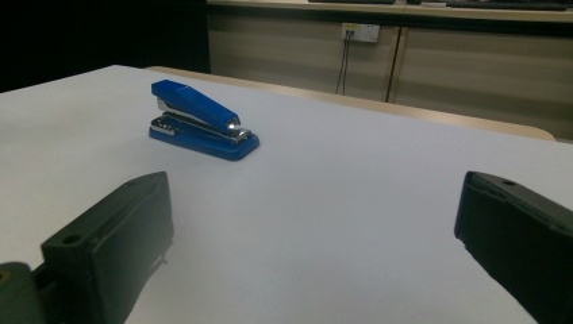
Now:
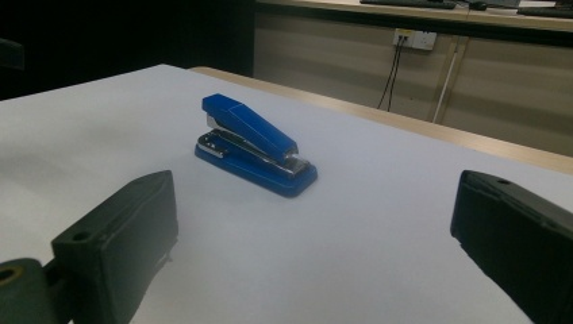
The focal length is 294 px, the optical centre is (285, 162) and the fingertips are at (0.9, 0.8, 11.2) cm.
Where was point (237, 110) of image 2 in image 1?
[183, 92]
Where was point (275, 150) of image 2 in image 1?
[218, 121]
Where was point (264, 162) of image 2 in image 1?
[210, 134]
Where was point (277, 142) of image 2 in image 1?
[220, 114]
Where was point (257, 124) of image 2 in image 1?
[202, 102]
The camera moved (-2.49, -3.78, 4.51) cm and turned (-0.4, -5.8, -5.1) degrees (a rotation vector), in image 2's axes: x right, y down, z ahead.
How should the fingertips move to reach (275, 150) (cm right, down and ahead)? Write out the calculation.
In image 1: (218, 121)
Lens distortion: small
With the camera's turn undone = (218, 121) rotated by (0.4, 5.8, 5.1) degrees = (253, 115)
Shift in y = 115 - 150 = -35 px
Pixels from centre = 115 - 162 = -47 px
Depth = (focal length · move down - pixels from centre · move ahead) / shift = (294 · (-3.78) - (-47) · 4.51) / (-35) = (-1111.32 - (-211.97)) / (-35) = -899.35 / (-35) = 25.7 cm
Right of the camera = (x - centre x) · depth / focal length = (275 - 285) · 25.7 / 294 = -0.9 cm
Down from the camera = (y - centre y) · depth / focal length = (150 - 162) · 25.7 / 294 = -1.0 cm
Offset = (right, down, depth) - fingertips = (-0.9, -1.0, 25.7) - (0.9, 0.8, 11.2) = (-1.8, -1.8, 14.5) cm
Would the fingertips close on that exact spot? no
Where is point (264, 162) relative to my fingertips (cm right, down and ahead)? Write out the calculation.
In image 1: (210, 134)
Lens distortion: small
With the camera's turn undone = (210, 134) rotated by (0.4, 5.8, 5.1) degrees = (244, 127)
Shift in y = 127 - 162 = -35 px
Pixels from centre = 127 - 162 = -35 px
Depth = (focal length · move down - pixels from centre · move ahead) / shift = (294 · (-3.78) - (-35) · 4.51) / (-35) = (-1111.32 - (-157.85)) / (-35) = -953.47 / (-35) = 27.2 cm
Right of the camera = (x - centre x) · depth / focal length = (264 - 285) · 27.2 / 294 = -1.9 cm
Down from the camera = (y - centre y) · depth / focal length = (162 - 162) · 27.2 / 294 = 0.0 cm
Offset = (right, down, depth) - fingertips = (-1.9, 0.0, 27.2) - (0.9, 0.8, 11.2) = (-2.8, -0.8, 16.0) cm
Would the fingertips close on that exact spot? no
